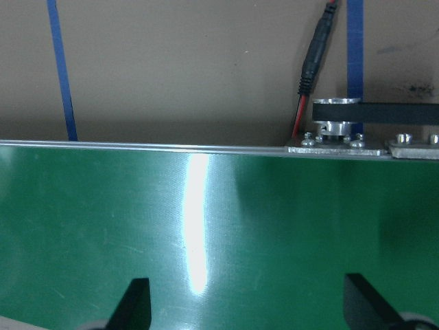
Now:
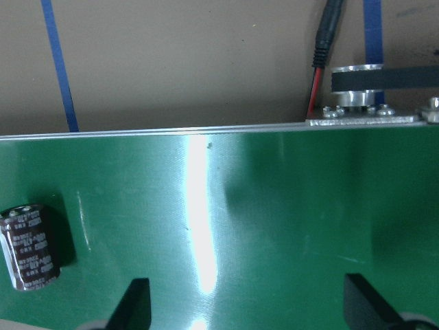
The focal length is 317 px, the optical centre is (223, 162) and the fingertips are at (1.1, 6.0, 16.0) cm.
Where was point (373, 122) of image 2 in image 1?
[344, 153]
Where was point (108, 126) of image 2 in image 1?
[107, 136]
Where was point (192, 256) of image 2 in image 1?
[185, 259]
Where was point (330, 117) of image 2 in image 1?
[307, 145]
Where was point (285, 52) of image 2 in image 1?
[274, 78]
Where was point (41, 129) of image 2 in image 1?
[40, 134]
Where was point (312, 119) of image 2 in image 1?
[290, 147]
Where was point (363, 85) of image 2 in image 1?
[341, 117]
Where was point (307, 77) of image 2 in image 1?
[293, 102]
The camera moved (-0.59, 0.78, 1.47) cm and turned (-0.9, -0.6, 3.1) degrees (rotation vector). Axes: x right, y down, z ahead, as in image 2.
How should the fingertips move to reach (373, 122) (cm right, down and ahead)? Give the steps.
Same point in image 1: (344, 153)
Lens distortion: small
With the camera's turn undone = (344, 153) rotated by (0.9, 0.6, -3.1) degrees = (347, 141)
Parallax in x = 347 − 373 = -26 px
Pixels from centre = 347 − 223 = 124 px
Depth = (focal length × move right − pixels from centre × move ahead) ÷ parallax = (317 × (-0.59) − 124 × 1.47) ÷ (-26) = (-187.03 − 182.28) ÷ (-26) = -369.31 ÷ (-26) = 14.2 cm
Right of the camera = (x − centre x) × depth ÷ focal length = (373 − 223) × 14.2 ÷ 317 = 6.7 cm
Down from the camera = (y − centre y) × depth ÷ focal length = (122 − 162) × 14.2 ÷ 317 = -1.8 cm
From the fingertips = (right, down, depth) − fingertips = (6.7, -1.8, 14.2) − (1.1, 6.0, 16.0) = (5.6, -7.8, -1.8) cm
Would closing now pinch that exact spot? no
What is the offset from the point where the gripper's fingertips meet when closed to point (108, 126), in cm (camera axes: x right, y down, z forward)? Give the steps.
Same point in image 1: (107, 136)
Lens distortion: small
With the camera's turn undone = (107, 136) rotated by (0.9, 0.6, -3.1) degrees = (109, 137)
Parallax in y = 137 − 126 = 11 px
Pixels from centre = 137 − 162 = -25 px
Depth = (focal length × move down − pixels from centre × move ahead) ÷ parallax = (317 × 0.78 − (-25) × 1.47) ÷ 11 = (247.26 − (-36.75)) ÷ 11 = 284.01 ÷ 11 = 25.8 cm
Right of the camera = (x − centre x) × depth ÷ focal length = (108 − 223) × 25.8 ÷ 317 = -9.4 cm
Down from the camera = (y − centre y) × depth ÷ focal length = (126 − 162) × 25.8 ÷ 317 = -2.9 cm
From the fingertips = (right, down, depth) − fingertips = (-9.4, -2.9, 25.8) − (1.1, 6.0, 16.0) = (-10.5, -8.9, 9.8) cm
Would closing now pinch that exact spot? no
